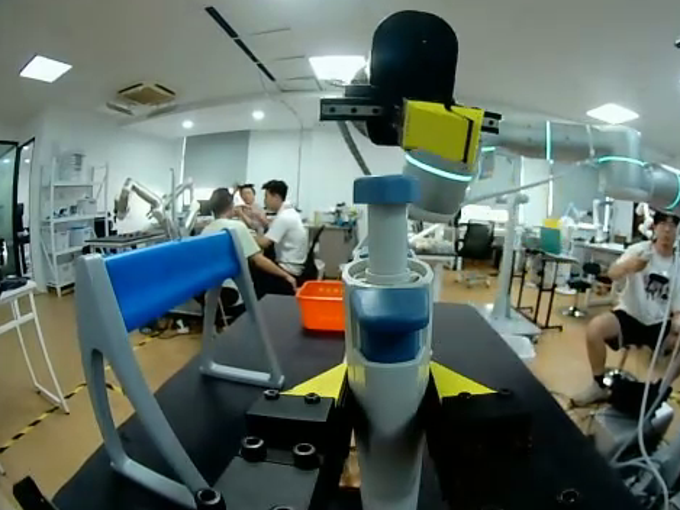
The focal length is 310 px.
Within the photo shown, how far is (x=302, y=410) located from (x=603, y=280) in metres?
5.10

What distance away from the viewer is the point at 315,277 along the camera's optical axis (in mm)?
2835

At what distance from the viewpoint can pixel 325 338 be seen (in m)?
0.71

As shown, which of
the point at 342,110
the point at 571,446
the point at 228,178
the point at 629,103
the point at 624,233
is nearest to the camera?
the point at 342,110

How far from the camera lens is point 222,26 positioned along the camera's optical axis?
77.43 inches

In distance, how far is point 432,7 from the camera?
172.5cm

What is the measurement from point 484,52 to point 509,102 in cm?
151.6

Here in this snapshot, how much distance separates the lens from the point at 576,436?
0.959 feet

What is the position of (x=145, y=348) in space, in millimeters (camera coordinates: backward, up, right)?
(-2027, -731, -1579)

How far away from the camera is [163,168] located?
5499mm

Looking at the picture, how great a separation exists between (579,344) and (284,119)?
5.29 metres

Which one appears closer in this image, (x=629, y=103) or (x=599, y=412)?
(x=599, y=412)

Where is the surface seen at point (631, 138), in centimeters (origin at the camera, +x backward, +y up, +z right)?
(-42.9, 27.6, 65.7)

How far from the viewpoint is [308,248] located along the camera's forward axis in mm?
3050

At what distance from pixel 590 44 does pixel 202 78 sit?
416.9 cm

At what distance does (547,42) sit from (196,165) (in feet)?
20.97

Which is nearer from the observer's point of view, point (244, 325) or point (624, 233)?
point (244, 325)

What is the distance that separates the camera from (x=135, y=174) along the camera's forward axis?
460.4 centimetres

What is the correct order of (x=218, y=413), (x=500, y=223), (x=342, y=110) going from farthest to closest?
1. (x=500, y=223)
2. (x=218, y=413)
3. (x=342, y=110)

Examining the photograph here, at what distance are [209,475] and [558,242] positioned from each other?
9.649ft

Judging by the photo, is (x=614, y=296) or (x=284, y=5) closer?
(x=284, y=5)

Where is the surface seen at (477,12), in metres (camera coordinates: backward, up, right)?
(-1.649, 1.899, 0.975)

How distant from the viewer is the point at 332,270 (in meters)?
4.35
